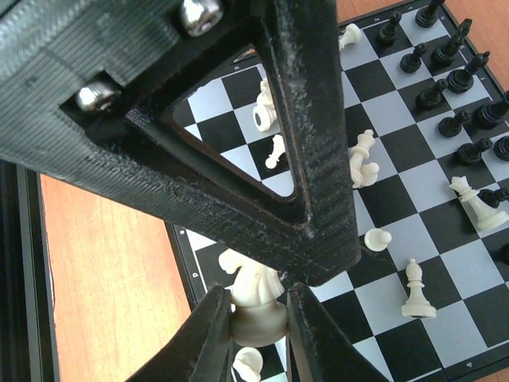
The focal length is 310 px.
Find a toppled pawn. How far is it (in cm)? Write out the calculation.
Pixel: (469, 153)
Opposite edges: (472, 143), (478, 162)
Size in the image = sqrt((478 - 472)^2 + (162 - 143)^2) = 20 px
Physical size ≈ 1.5 cm
Distance = focal length * physical size / size in the image = 310 * 1.5 / 20 = 23.2 cm
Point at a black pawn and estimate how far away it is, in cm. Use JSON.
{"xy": [410, 63], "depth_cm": 24.5}
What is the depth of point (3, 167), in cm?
27.3
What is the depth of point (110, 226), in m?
0.247
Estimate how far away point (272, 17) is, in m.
0.049
